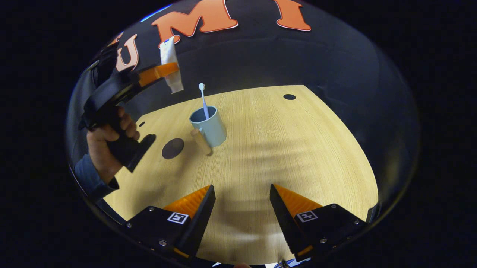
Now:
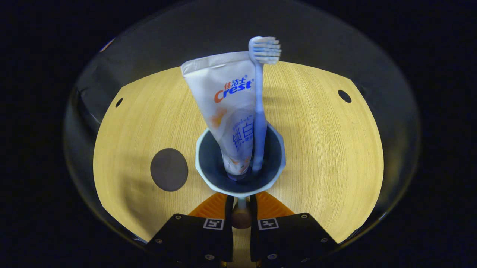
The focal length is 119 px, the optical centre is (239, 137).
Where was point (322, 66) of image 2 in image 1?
[271, 84]
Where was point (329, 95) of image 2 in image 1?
[273, 99]
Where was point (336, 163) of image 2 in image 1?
[275, 132]
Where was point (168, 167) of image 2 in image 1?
[174, 146]
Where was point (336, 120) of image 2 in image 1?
[275, 111]
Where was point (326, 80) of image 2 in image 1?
[275, 91]
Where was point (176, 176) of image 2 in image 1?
[177, 149]
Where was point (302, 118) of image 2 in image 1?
[248, 115]
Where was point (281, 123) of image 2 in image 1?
[235, 119]
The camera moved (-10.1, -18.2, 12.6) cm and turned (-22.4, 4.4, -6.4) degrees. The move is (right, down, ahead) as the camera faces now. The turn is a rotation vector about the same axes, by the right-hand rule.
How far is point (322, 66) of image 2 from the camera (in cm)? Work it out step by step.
In image 1: (271, 84)
Lens distortion: too large to triangulate
Estimated depth ≈ 23.8 cm
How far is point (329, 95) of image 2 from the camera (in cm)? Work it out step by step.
In image 1: (273, 99)
Lens distortion: too large to triangulate
Estimated depth ≈ 22.0 cm
